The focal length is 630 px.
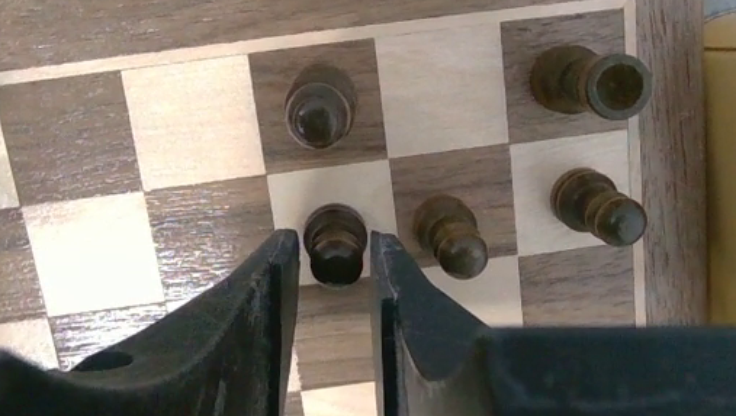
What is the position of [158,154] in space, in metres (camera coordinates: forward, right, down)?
(0.153, -0.051, -0.013)

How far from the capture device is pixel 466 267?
13.7cm

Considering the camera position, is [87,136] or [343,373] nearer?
[87,136]

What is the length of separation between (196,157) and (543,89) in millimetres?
86

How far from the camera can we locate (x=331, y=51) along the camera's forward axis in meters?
0.150

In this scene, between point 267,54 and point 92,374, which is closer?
point 92,374

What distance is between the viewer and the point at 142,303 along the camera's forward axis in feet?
0.534

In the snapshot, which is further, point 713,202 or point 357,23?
point 713,202

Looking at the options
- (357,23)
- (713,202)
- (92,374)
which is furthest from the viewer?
(713,202)

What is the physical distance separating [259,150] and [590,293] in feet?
0.313

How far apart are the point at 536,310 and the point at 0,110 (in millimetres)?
144

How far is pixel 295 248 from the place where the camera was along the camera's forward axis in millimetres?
151

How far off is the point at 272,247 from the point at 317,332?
39 mm

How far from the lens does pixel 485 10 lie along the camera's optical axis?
5.90 inches

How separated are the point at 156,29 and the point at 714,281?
0.162 metres

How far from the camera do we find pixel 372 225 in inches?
6.37

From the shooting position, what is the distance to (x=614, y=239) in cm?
14.0

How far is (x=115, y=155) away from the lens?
152 millimetres

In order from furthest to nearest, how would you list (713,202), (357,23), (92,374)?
(713,202), (357,23), (92,374)

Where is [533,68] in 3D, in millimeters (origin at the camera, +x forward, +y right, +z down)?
(153, 41, -34)

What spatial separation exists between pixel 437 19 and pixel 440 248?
0.055 meters

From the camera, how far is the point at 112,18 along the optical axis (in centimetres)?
14.4

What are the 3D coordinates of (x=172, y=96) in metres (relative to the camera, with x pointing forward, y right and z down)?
(0.150, -0.047, -0.027)
